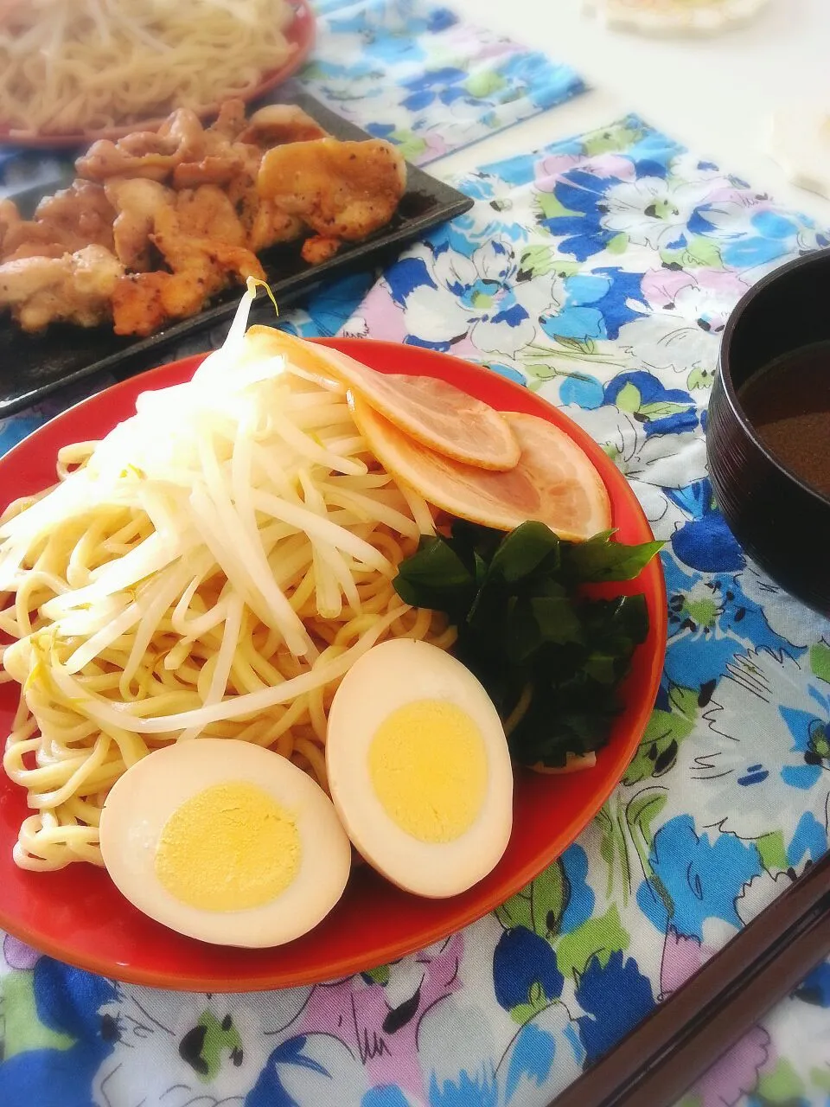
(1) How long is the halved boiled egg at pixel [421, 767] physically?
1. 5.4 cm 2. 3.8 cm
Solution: 1
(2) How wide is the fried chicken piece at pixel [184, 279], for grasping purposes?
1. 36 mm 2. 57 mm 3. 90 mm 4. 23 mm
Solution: 1
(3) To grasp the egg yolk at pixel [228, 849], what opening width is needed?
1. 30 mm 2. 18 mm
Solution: 1
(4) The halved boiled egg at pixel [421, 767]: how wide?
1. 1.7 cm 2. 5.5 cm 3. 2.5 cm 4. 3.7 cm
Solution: 4
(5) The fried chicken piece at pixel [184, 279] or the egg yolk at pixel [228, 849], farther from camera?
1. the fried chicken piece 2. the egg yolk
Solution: 1
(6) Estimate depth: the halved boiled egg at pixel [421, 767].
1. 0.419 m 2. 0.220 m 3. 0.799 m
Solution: 2
